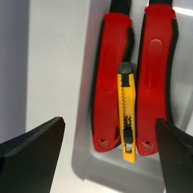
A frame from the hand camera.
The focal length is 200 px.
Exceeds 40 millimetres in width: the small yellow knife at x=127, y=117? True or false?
False
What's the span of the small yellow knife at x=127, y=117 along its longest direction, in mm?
98
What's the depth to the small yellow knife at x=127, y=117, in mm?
192
